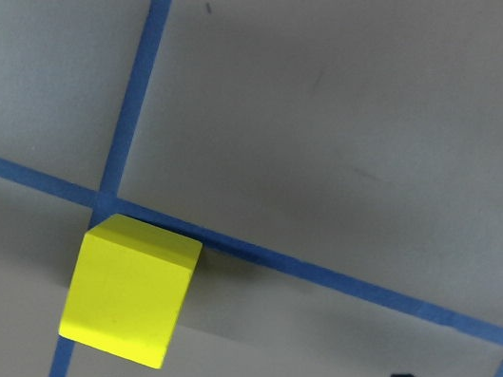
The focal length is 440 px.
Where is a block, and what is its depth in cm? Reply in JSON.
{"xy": [134, 270], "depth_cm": 19.0}
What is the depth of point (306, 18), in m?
0.214
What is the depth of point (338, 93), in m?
0.220
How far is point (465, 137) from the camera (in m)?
0.222
